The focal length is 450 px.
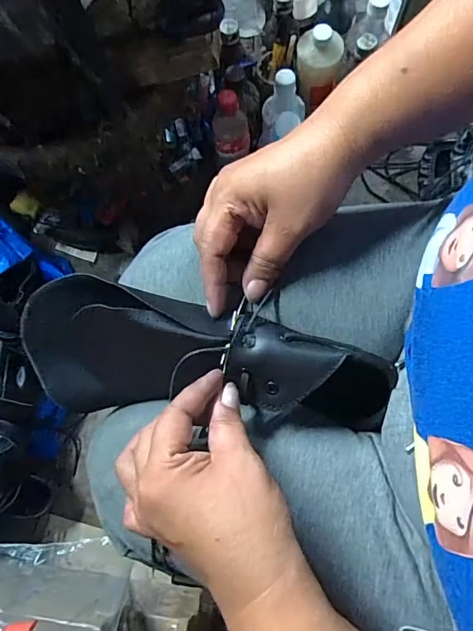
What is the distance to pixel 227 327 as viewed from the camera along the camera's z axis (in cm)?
29.7

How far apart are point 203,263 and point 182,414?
9.5 cm

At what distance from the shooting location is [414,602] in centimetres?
25.6

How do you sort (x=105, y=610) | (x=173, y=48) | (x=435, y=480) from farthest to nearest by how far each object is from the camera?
(x=173, y=48)
(x=105, y=610)
(x=435, y=480)

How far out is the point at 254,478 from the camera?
23.0 cm

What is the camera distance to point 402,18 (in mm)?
727

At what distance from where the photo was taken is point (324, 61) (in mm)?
720

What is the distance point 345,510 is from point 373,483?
0.081ft

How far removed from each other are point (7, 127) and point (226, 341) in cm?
41.6

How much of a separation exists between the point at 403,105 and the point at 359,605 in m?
0.287

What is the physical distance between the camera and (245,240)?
0.309 meters

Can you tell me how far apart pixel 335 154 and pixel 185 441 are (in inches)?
7.23

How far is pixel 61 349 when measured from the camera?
31.8 centimetres

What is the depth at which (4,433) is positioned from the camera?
0.608m

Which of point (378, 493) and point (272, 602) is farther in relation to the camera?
point (378, 493)

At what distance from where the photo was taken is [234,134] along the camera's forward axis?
706 millimetres

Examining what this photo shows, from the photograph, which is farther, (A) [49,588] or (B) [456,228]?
(A) [49,588]

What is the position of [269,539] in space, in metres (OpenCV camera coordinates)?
(0.016, 0.108, 0.217)

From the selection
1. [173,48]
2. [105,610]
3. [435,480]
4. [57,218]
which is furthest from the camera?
[57,218]

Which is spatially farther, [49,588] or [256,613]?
[49,588]

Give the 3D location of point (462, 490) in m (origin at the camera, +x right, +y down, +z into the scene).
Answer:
(0.095, 0.073, 0.188)

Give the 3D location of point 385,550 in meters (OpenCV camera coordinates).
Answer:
(0.088, 0.138, 0.265)

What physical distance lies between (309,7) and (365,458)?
895 mm
